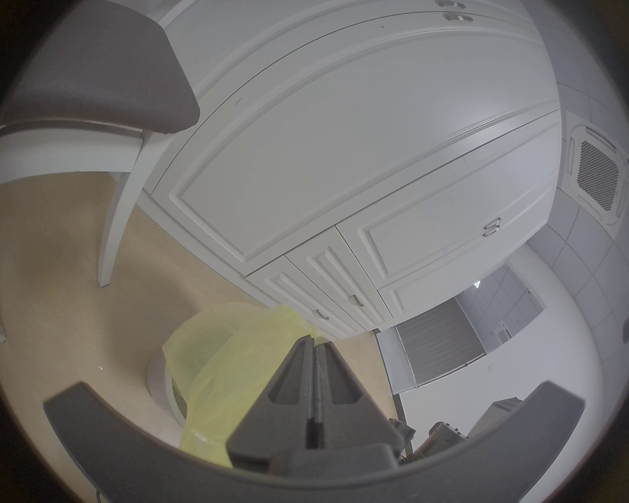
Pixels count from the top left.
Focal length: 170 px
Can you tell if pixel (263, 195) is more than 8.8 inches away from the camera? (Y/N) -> Y
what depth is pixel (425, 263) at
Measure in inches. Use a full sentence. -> Pixel (425, 263) appears at a camera distance of 24.6 inches.
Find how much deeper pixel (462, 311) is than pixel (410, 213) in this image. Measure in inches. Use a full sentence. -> Along the depth axis, pixel (462, 311) lies beyond pixel (410, 213) by 163.2 inches.
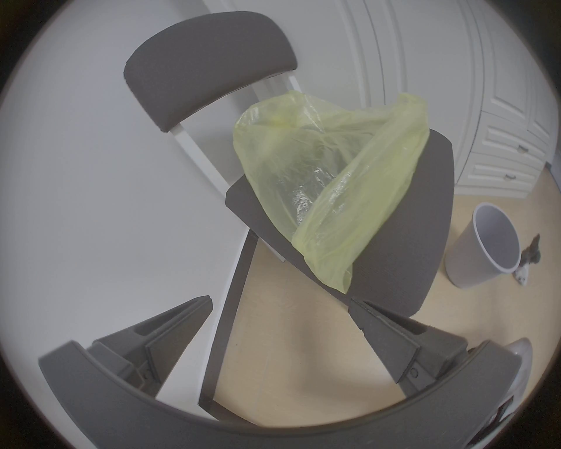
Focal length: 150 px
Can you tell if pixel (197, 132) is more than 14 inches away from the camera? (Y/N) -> Y
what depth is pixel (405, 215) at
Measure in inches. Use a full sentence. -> Pixel (405, 215) appears at a camera distance of 5.5 inches.
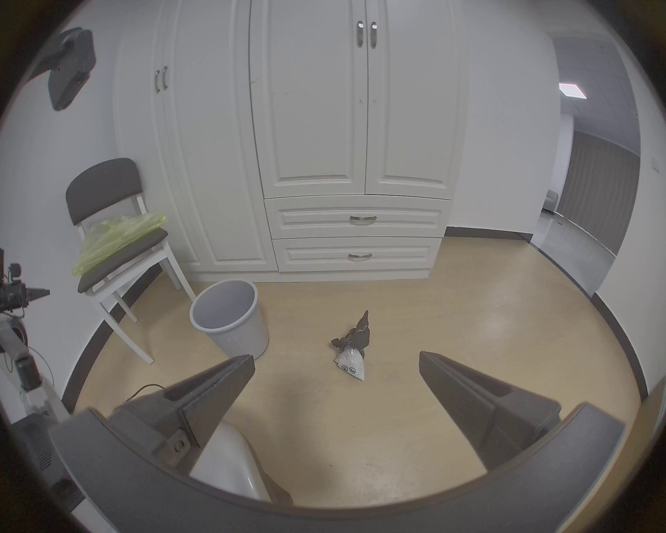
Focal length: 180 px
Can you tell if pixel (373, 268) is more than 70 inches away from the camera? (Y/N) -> N
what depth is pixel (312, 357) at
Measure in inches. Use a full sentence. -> Pixel (312, 357) appears at a camera distance of 23.6 inches.
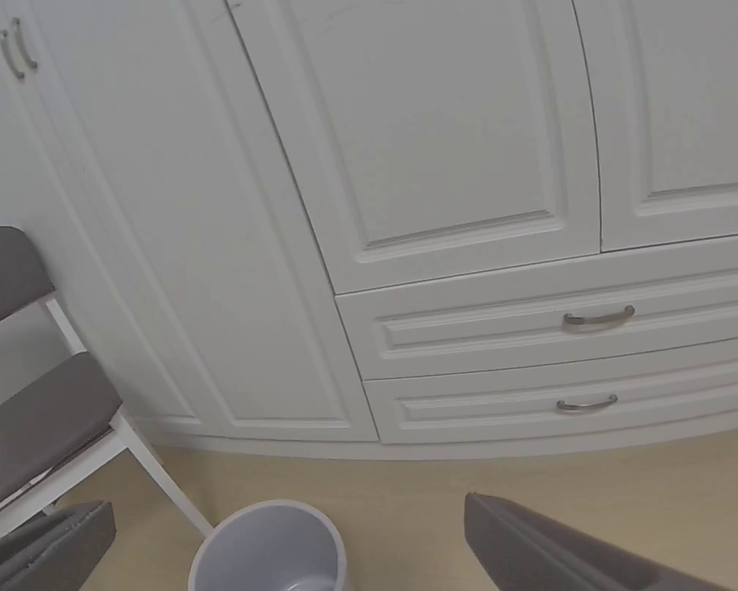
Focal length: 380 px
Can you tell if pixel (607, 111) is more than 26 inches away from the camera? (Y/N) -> N
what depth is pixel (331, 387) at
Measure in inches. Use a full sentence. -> Pixel (331, 387) appears at a camera distance of 28.3 inches.
